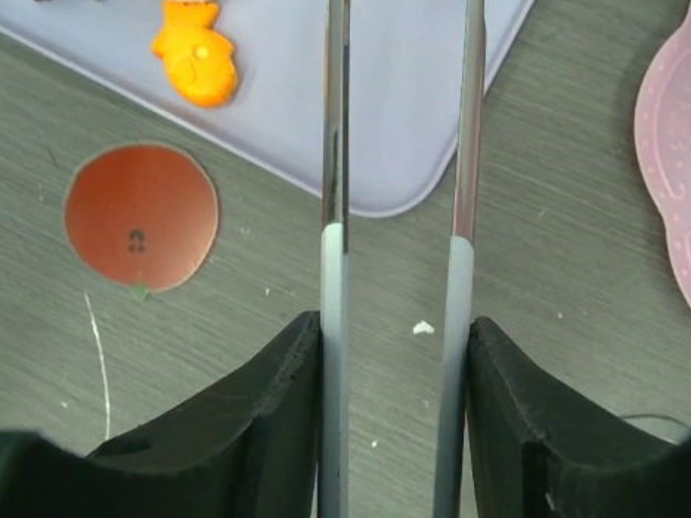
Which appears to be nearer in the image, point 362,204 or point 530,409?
point 530,409

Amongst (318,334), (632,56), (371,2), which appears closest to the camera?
(318,334)

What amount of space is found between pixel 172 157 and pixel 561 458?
0.32m

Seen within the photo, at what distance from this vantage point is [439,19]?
32.2 cm

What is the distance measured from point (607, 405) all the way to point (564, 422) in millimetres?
246

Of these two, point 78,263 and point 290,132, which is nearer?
point 290,132

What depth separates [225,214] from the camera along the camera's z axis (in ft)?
1.13

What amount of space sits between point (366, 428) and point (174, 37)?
0.727 feet

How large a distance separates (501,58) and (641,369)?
0.546ft

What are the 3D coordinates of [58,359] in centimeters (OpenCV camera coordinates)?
(-15.4, 5.4, 36.0)

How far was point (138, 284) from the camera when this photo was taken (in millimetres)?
352

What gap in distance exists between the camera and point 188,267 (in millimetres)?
346

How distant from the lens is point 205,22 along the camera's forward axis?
0.34m

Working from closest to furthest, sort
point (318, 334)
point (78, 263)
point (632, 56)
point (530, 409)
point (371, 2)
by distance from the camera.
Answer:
point (530, 409), point (318, 334), point (632, 56), point (371, 2), point (78, 263)

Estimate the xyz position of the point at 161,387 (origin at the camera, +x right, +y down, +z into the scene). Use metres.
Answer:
(-0.096, 0.068, 0.347)

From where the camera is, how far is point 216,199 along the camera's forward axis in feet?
1.13

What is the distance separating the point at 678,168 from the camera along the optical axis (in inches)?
11.24

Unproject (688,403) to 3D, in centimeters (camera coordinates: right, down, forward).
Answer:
(16.5, 7.0, 29.2)

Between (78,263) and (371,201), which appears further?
(78,263)

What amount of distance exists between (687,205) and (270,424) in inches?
10.40

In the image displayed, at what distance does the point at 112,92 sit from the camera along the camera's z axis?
36.0cm

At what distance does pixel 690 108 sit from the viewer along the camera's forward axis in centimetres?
28.8

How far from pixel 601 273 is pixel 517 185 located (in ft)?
0.20
